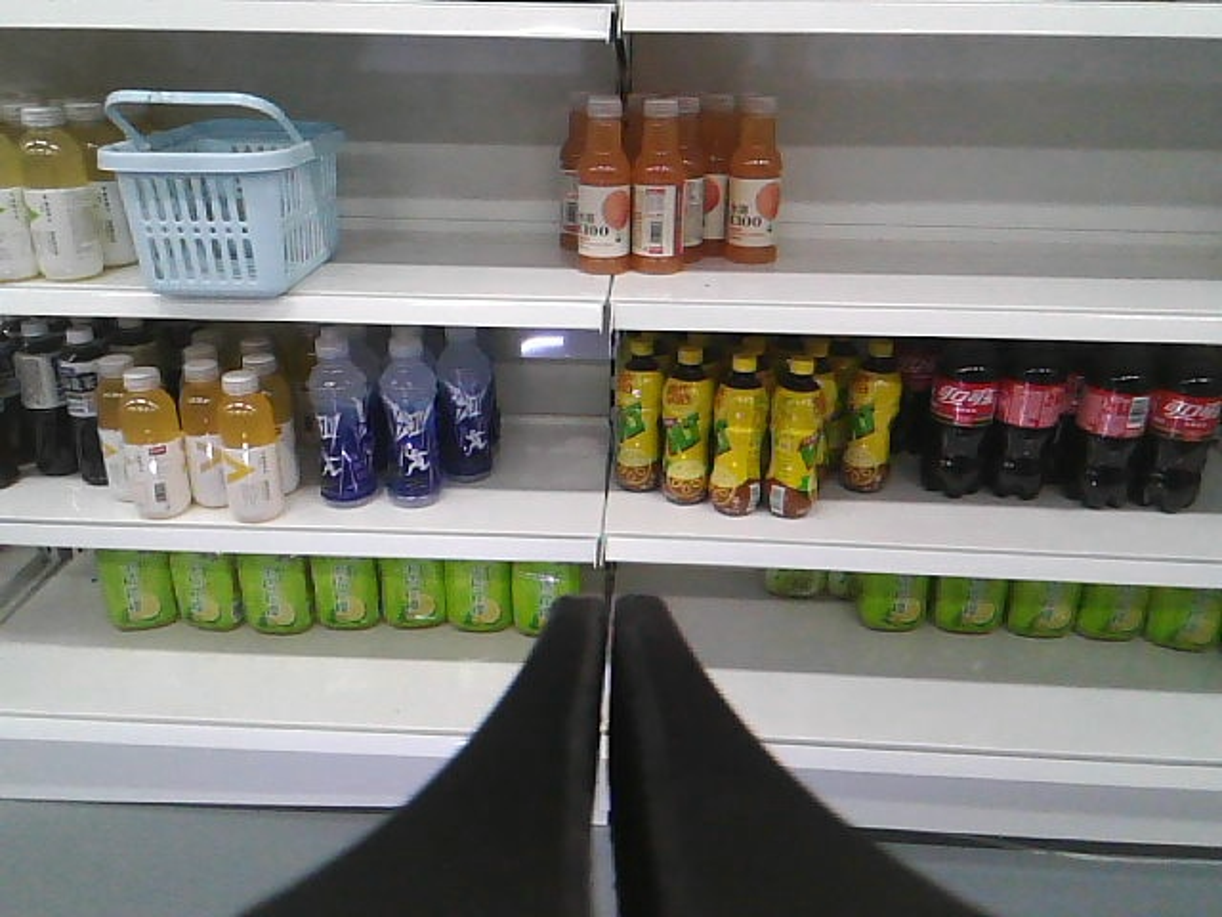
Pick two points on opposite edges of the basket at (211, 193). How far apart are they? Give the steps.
Real size ≈ 24.1 cm
Endpoints: (121, 191), (335, 198)
Size in the image = sqrt((335 - 121)^2 + (198 - 191)^2) = 214 px
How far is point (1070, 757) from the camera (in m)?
1.17
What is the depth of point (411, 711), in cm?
123.3
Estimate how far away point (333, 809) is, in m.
1.28
